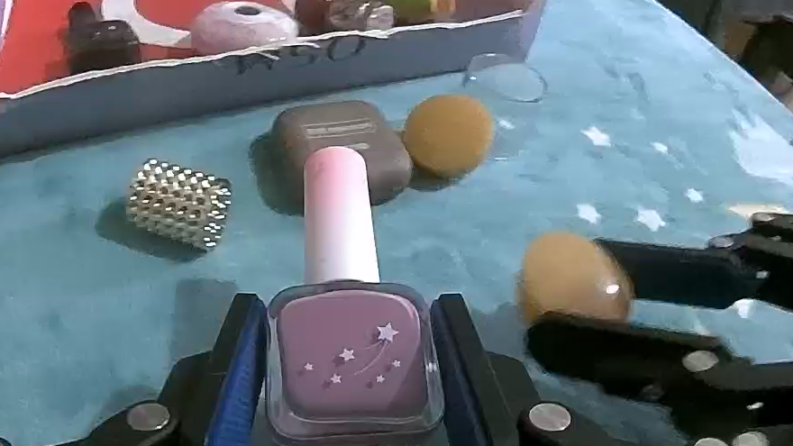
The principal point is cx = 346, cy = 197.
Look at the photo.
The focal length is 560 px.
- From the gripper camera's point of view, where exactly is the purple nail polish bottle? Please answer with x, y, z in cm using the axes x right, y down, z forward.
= (0.1, 3.9, 10.2)
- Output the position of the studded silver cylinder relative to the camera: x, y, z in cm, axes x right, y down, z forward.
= (-5.4, 1.1, 17.8)
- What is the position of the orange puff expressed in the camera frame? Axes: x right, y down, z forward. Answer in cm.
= (6.3, 3.3, 14.2)
